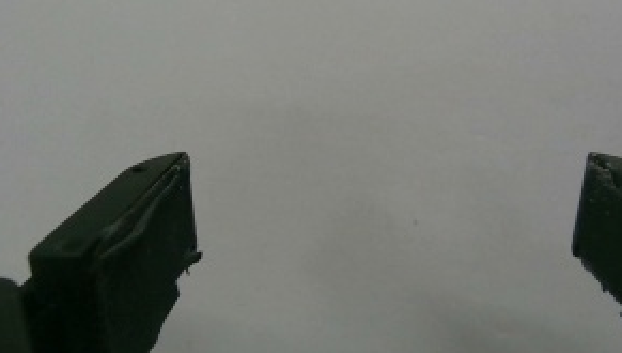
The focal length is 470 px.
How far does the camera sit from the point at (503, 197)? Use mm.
153 millimetres.
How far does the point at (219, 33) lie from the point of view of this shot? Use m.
0.210 metres.
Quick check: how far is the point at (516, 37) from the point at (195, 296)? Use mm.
Just about 165 millimetres.
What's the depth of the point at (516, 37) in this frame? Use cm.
The depth is 19.4 centimetres.
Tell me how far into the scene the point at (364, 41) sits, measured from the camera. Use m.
It's roughly 0.199 metres from the lens.
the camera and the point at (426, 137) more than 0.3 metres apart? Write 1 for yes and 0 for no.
0
